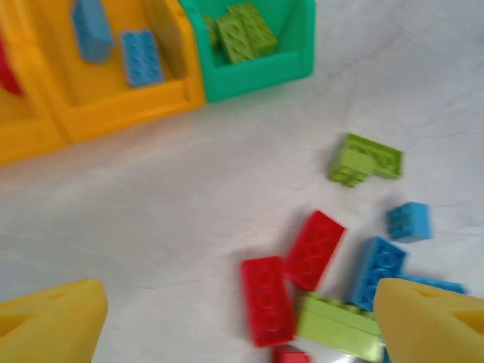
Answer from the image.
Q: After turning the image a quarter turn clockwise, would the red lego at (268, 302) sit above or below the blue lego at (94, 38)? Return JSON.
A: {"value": "below"}
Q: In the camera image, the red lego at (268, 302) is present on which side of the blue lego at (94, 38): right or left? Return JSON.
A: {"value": "right"}
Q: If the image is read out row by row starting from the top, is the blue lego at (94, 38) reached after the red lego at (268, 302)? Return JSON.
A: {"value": "no"}
